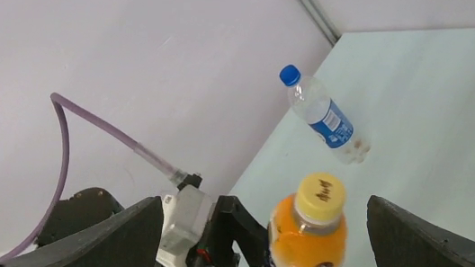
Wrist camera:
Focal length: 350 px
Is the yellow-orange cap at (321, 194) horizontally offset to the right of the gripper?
yes
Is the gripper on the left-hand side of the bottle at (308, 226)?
yes
